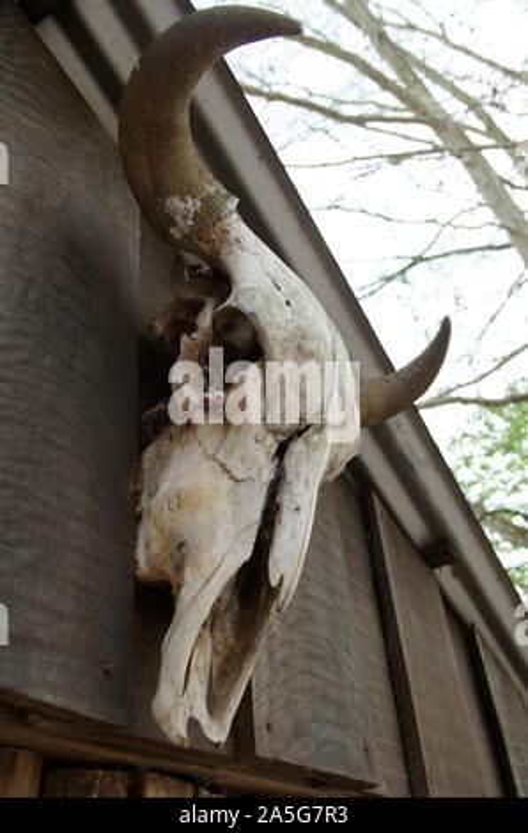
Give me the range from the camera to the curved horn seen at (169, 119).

Roughly 102.2 centimetres.

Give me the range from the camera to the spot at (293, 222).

Roughly 137.4 centimetres.

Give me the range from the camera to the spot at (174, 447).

Roughly 97.8 centimetres.

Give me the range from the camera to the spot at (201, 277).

Roughly 107.4 centimetres.

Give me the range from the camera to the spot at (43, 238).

Roughly 101.5 centimetres.

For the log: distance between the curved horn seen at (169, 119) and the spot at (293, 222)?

My estimate is 37.1 centimetres.

